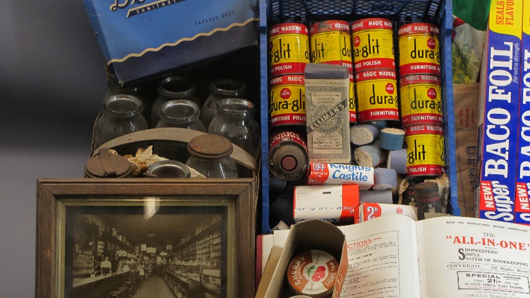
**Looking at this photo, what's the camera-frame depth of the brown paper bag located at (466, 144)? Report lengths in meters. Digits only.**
1.55

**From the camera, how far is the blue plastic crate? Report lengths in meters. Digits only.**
1.53

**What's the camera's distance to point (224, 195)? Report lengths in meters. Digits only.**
1.24

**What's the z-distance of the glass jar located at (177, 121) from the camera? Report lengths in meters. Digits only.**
1.39

